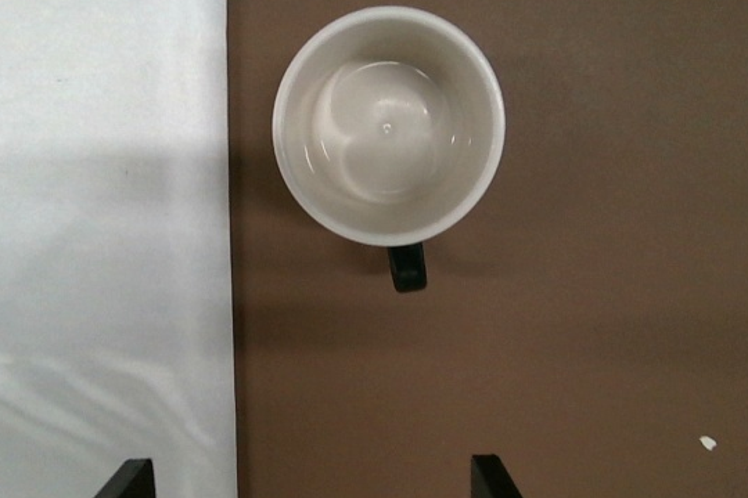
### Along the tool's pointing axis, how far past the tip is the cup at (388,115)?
14.9 cm from the fingertips.

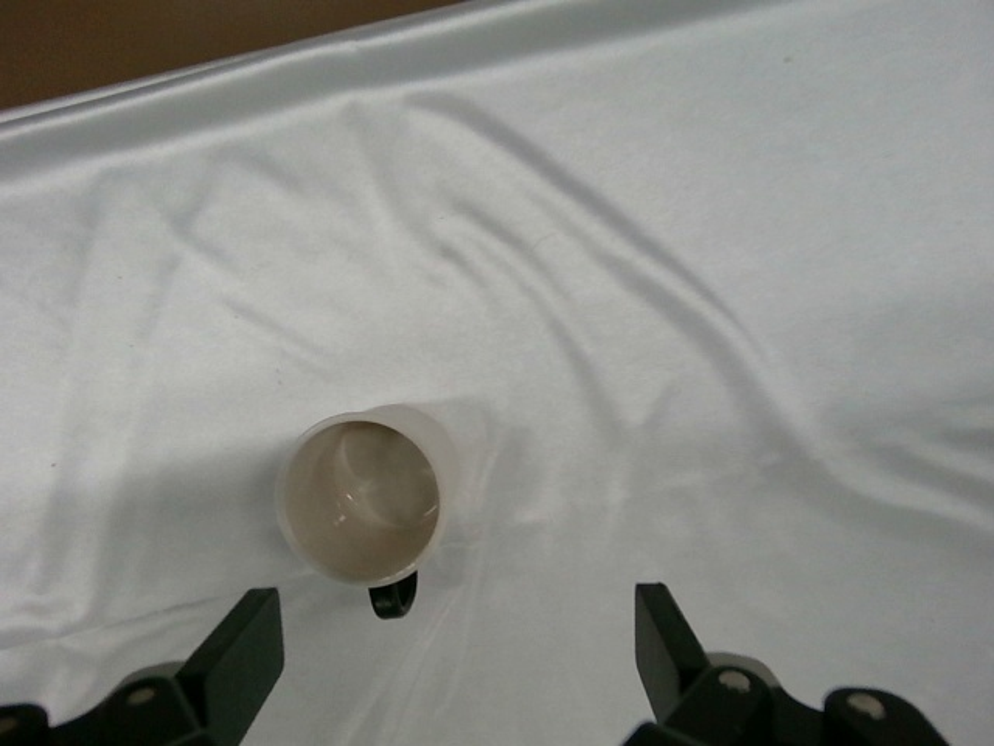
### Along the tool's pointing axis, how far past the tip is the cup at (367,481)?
23.5 cm from the fingertips.

